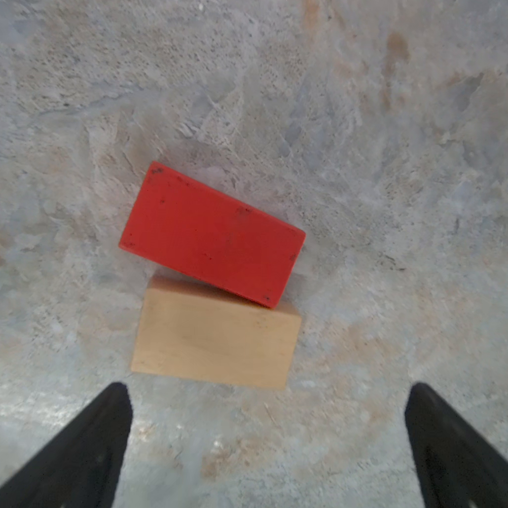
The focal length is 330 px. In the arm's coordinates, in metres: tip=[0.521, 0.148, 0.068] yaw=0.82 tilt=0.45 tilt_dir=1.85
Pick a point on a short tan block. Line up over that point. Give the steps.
Short tan block: at (208, 337)
Where the gripper would land: (252, 345)
Offset right in the image ≈ -0.017 m
Offset up in the image ≈ 0.005 m
Image right, in the arm's axes = (cos(yaw), sin(yaw)) = (cos(0.82), sin(0.82)) = (0.682, 0.731)
Image up, in the arm's axes = (-sin(yaw), cos(yaw)) = (-0.731, 0.682)
Move = offset right × image right + offset up × image up = -0.017 × (0.682, 0.731) + 0.005 × (-0.731, 0.682) = (-0.015, -0.009) m
Target = tip + move = (0.521, 0.148) + (-0.015, -0.009) = (0.506, 0.139) m
Length of the move = √((-0.015)² + (-0.009)²) = 0.017 m
Already lined up (within 0.02 m)? 0.017 < 0.02, so yes
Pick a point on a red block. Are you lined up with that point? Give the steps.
Red block: at (192, 228)
Where the gripper would land: (252, 345)
Offset right in the image ≈ -0.022 m
Offset up in the image ≈ 0.044 m
Image right, in the arm's axes = (cos(yaw), sin(yaw)) = (cos(0.82), sin(0.82)) = (0.682, 0.731)
Image up, in the arm's axes = (-sin(yaw), cos(yaw)) = (-0.731, 0.682)
Move = offset right × image right + offset up × image up = -0.022 × (0.682, 0.731) + 0.044 × (-0.731, 0.682) = (-0.047, 0.014) m
Target = tip + move = (0.521, 0.148) + (-0.047, 0.014) = (0.474, 0.162) m
Length of the move = √((-0.047)² + 0.014²) = 0.049 m
Lined up (within 0.02 m)? 0.049 ≥ 0.02, so no
